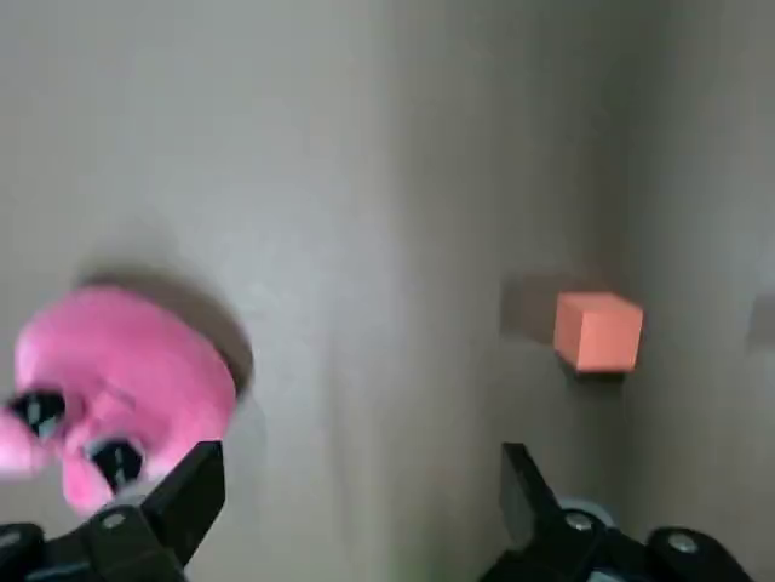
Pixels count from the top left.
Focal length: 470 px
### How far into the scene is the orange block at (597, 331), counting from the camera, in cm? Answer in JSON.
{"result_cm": 45.6}

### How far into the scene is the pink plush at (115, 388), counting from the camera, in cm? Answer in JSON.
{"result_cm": 37.7}

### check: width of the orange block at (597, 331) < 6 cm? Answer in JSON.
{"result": false}

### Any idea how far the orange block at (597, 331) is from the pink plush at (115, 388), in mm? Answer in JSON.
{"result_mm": 433}

